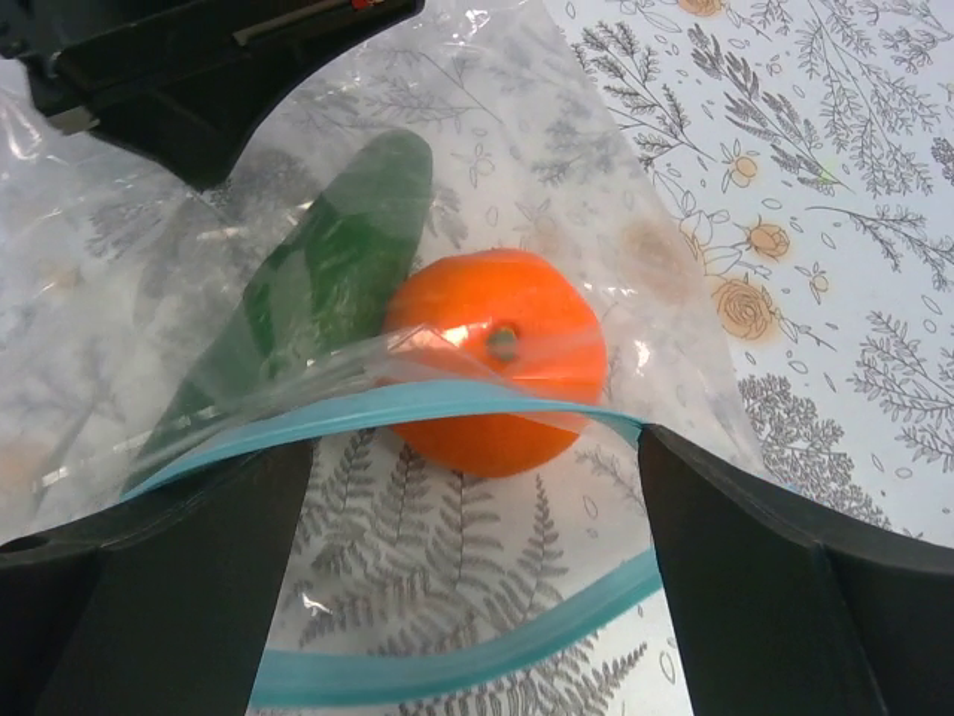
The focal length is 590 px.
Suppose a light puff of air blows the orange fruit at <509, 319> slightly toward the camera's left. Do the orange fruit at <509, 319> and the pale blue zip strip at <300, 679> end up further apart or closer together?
closer together
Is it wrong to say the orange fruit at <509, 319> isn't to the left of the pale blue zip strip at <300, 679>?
no
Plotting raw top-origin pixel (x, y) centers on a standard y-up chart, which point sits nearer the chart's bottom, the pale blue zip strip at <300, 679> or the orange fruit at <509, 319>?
the orange fruit
